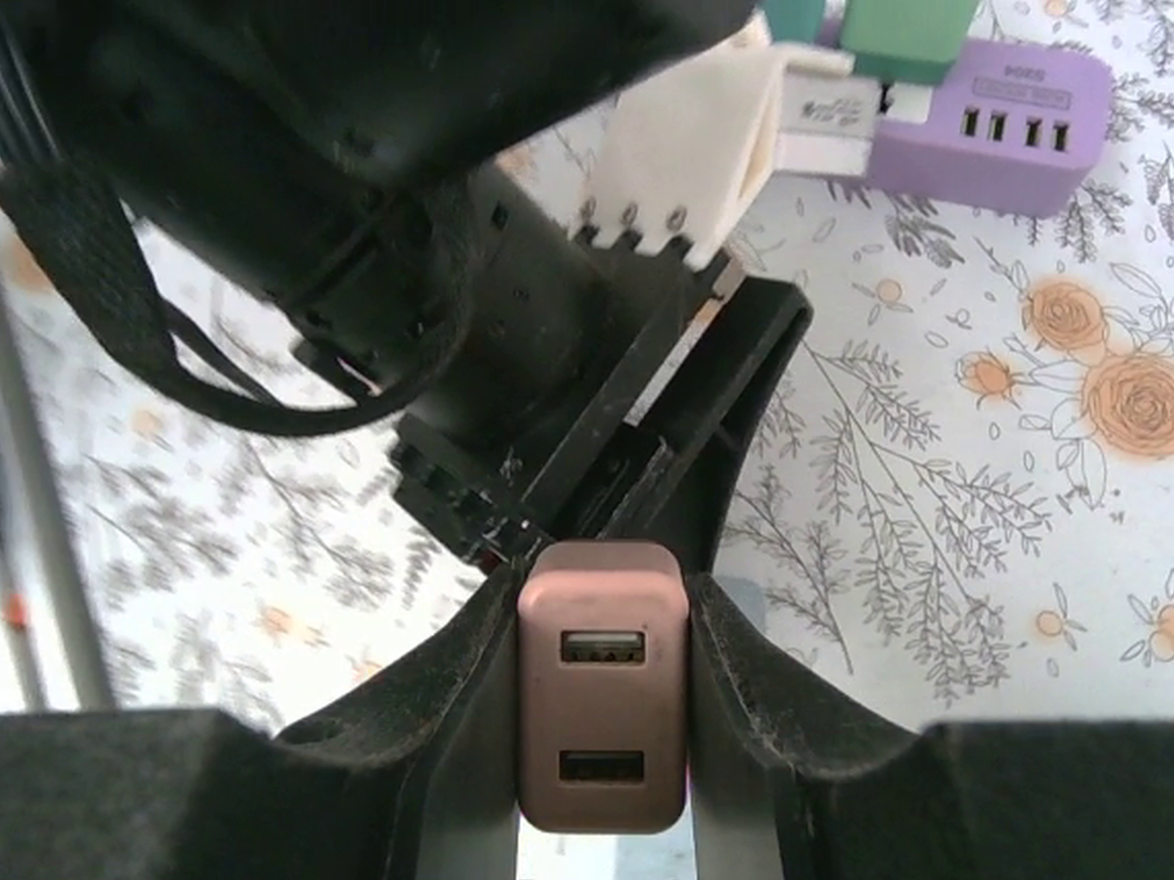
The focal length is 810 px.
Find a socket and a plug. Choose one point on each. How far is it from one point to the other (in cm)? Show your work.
Socket: at (1006, 138), depth ≈ 28.6 cm
Plug: at (603, 605), depth ≈ 11.2 cm
Offset in the image plane ≈ 19.8 cm
Depth offset = 28.6 − 11.2 = 17.4 cm
Total distance = √(offset in the image plane² + depth offset²) = √(19.8² + 17.4²) = 26.4 cm
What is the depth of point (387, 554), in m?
0.296
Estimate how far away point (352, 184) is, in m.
0.146
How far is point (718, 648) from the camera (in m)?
0.102
